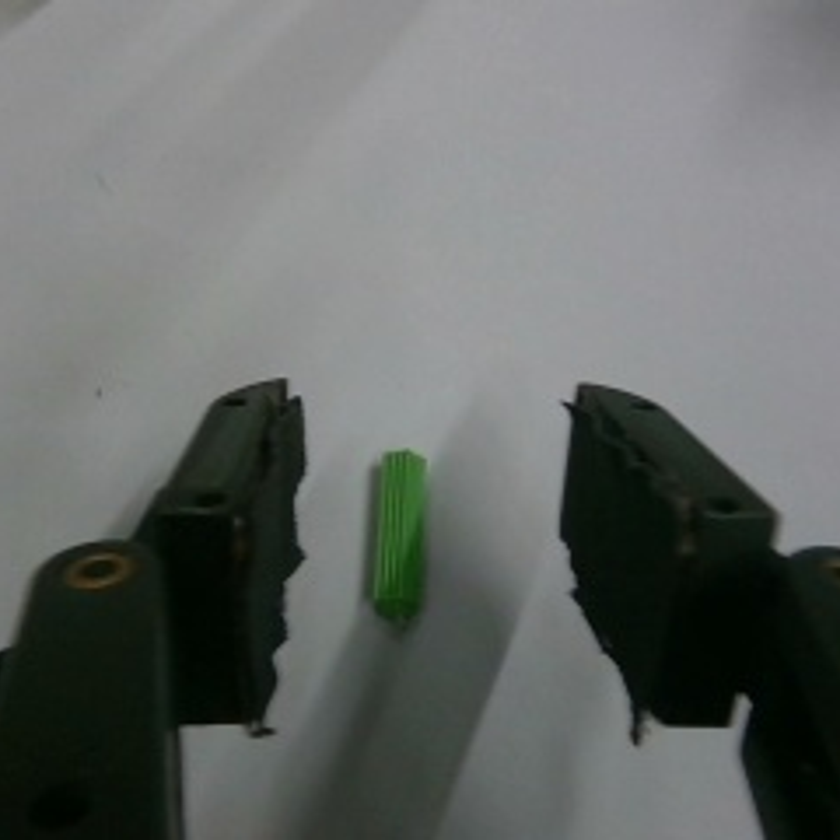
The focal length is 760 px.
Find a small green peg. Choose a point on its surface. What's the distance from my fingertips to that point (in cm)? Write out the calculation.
Where the fingertips would meet: at (425, 471), depth ≈ 11.4 cm
Small green peg: at (400, 533), depth ≈ 11.5 cm
Forward = object depth - fingertip depth = 11.5 - 11.4 = 0.1 cm
Right of the fingertips ≈ -0.4 cm
Down from the fingertips ≈ 1.0 cm
Straight-line distance = √(forward² + right² + down²) = √(0.1² + (-0.4)² + 1.0²) = 1.1 cm
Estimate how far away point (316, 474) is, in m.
0.123
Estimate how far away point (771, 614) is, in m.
0.068
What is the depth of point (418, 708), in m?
0.109
